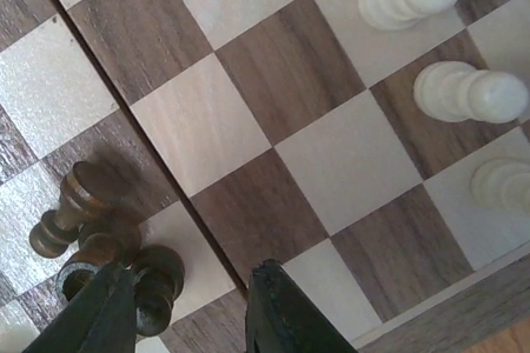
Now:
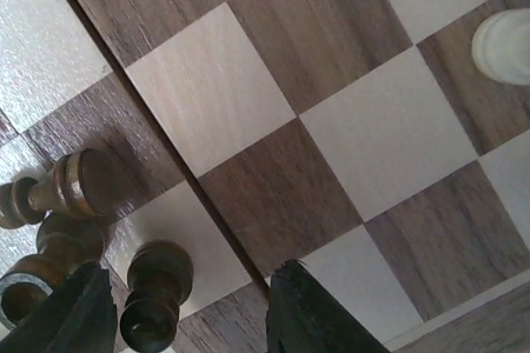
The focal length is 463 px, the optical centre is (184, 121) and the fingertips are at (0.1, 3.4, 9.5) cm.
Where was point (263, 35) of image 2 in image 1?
[244, 80]
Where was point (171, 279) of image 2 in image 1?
[167, 277]
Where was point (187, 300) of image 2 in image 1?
[180, 297]
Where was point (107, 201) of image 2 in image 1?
[114, 216]
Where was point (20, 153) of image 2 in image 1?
[39, 176]
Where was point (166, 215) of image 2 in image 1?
[164, 228]
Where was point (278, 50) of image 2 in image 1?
[256, 91]
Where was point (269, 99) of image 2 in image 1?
[249, 132]
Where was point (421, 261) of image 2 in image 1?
[378, 270]
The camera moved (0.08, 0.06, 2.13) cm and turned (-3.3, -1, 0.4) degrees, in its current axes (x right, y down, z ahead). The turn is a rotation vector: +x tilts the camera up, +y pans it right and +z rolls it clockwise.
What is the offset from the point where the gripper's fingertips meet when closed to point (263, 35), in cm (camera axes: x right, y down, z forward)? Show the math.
Match in image 1: (244, 80)
Lens distortion: small
With the camera's turn undone = (244, 80) rotated by (3.3, 1, -0.4) degrees = (252, 52)
Disparity in y = 52 - 35 = 17 px
Pixels from centre = 52 - 121 = -69 px
Depth = (focal length * move down - pixels from centre * move ahead) / disparity = (463 * 0.06 - (-69) * 2.13) / 17 = (27.78 - (-146.97)) / 17 = 174.75 / 17 = 10.3 cm
Right of the camera = (x - centre x) * depth / focal length = (263 - 184) * 10.3 / 463 = 1.8 cm
Down from the camera = (y - centre y) * depth / focal length = (35 - 121) * 10.3 / 463 = -1.9 cm
From the fingertips = (right, down, depth) - fingertips = (1.8, -1.9, 10.3) - (0.1, 3.4, 9.5) = (1.7, -5.3, 0.8) cm
If I closed now, would that point be between the fingertips? no
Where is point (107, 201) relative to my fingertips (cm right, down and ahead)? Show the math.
Match in image 1: (114, 216)
Lens distortion: small
With the camera's turn undone = (114, 216) rotated by (3.3, 1, -0.4) degrees = (123, 189)
Disparity in x = 123 - 107 = 16 px
Pixels from centre = 123 - 184 = -61 px
Depth = (focal length * move right - pixels from centre * move ahead) / disparity = (463 * 0.08 - (-61) * 2.13) / 16 = (37.04 - (-129.93)) / 16 = 166.97 / 16 = 10.4 cm
Right of the camera = (x - centre x) * depth / focal length = (107 - 184) * 10.4 / 463 = -1.7 cm
Down from the camera = (y - centre y) * depth / focal length = (201 - 121) * 10.4 / 463 = 1.8 cm
From the fingertips = (right, down, depth) - fingertips = (-1.7, 1.8, 10.4) - (0.1, 3.4, 9.5) = (-1.8, -1.6, 0.9) cm
If I closed now, would that point be between the fingertips? maybe
